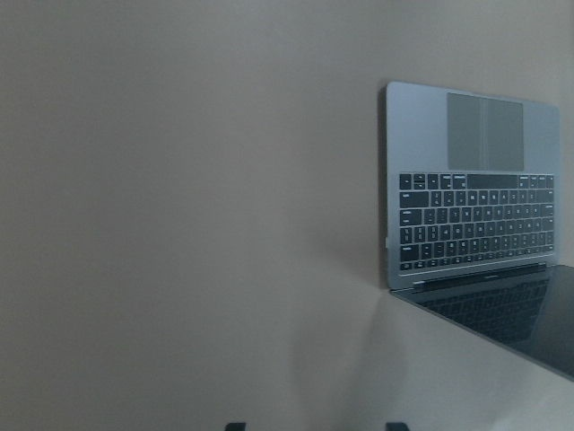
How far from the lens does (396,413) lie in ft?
1.47

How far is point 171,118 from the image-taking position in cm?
31.9

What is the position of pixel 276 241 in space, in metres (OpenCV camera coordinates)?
(-0.009, 0.021, 0.367)

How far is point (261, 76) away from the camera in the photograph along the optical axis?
35.3cm

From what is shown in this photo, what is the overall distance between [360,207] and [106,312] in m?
0.24

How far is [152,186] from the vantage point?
0.32m

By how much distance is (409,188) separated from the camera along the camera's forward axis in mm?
429

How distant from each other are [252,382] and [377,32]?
34.8 cm

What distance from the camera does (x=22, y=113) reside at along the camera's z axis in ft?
0.89

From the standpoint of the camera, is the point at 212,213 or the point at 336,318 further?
the point at 336,318

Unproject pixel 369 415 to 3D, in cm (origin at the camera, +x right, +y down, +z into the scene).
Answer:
(8.4, 20.3, 42.8)

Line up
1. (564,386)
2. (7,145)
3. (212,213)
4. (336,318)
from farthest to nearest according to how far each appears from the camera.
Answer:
(564,386)
(336,318)
(212,213)
(7,145)

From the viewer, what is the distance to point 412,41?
0.43 metres

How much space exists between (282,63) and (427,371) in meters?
0.36

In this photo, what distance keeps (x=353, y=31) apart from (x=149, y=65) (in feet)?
0.65

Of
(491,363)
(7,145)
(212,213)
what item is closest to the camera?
(7,145)

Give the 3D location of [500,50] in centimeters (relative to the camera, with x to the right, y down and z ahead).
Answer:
(25.7, -20.2, 50.1)

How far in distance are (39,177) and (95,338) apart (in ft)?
0.39

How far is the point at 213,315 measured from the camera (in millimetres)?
342

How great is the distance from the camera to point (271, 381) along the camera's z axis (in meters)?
0.37

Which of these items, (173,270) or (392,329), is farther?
(392,329)

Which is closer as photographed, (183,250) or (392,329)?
(183,250)

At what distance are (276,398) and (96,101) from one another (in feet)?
0.94
